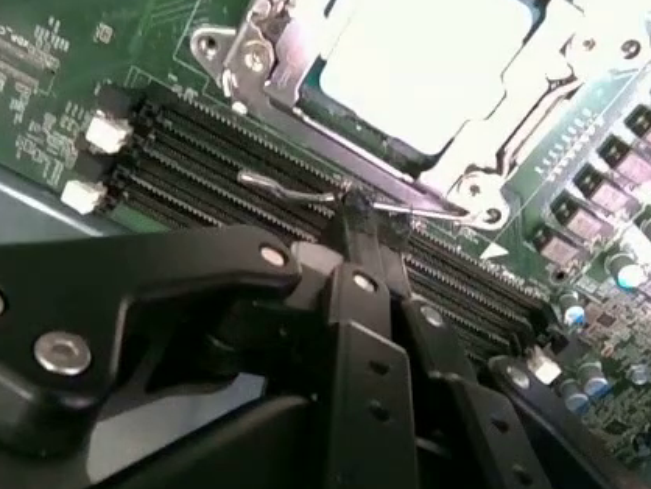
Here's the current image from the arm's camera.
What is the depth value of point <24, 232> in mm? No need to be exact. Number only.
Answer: 175
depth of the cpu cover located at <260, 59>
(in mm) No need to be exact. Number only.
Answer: 162
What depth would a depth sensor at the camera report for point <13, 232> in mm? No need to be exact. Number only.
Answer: 175
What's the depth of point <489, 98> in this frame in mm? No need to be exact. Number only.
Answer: 164
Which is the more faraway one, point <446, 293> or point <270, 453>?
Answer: point <446, 293>
